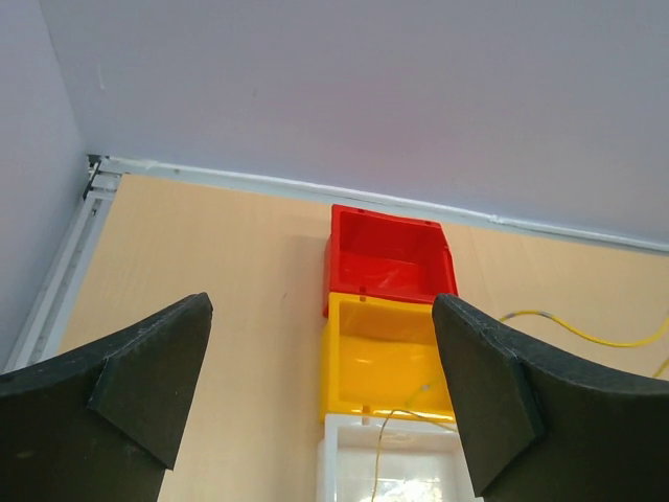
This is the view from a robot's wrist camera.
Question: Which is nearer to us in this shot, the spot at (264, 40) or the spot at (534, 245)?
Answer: The nearer one is the spot at (264, 40).

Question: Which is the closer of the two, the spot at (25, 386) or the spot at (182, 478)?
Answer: I'd say the spot at (25, 386).

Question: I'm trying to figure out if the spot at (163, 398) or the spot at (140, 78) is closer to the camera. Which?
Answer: The spot at (163, 398) is nearer.

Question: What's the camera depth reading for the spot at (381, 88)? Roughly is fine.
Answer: The camera is 0.49 m from the spot at (381, 88).

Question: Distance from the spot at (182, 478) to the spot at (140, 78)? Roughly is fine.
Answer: Approximately 0.43 m.

